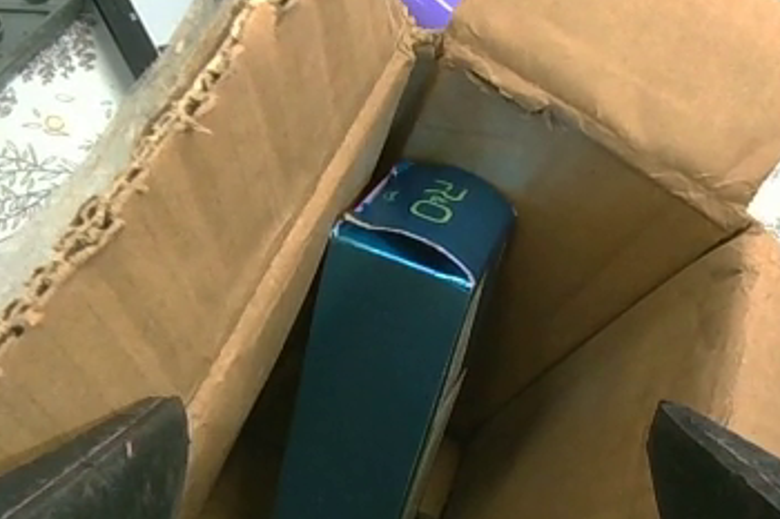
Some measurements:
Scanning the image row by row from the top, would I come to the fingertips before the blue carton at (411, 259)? nope
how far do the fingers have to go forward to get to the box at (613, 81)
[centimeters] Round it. 10 centimetres
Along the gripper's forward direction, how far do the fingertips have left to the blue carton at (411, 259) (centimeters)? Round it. 7 centimetres
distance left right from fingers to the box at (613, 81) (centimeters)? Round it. right 5 centimetres
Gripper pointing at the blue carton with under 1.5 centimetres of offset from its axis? nope
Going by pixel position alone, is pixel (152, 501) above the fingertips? nope
